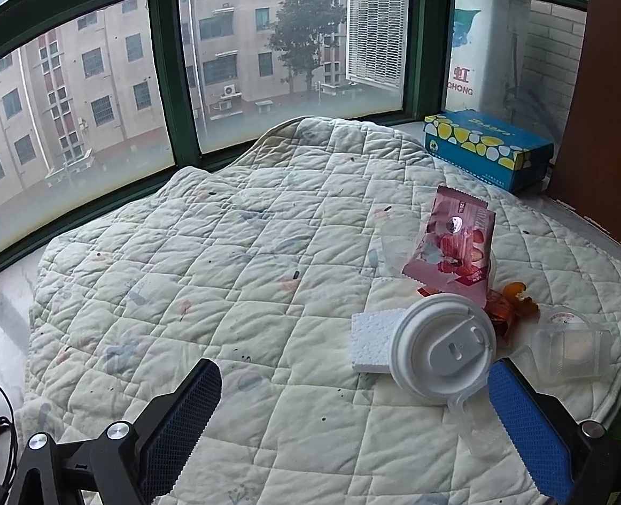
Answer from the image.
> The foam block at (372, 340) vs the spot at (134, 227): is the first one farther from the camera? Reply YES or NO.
NO.
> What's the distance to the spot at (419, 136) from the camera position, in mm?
744 mm from the camera.
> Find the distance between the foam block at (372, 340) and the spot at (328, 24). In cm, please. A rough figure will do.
Close to 69 cm.
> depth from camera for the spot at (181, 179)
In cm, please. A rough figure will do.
57 cm from the camera.
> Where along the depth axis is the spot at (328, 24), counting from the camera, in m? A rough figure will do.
Roughly 0.62 m.
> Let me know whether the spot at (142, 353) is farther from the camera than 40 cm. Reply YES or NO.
NO.
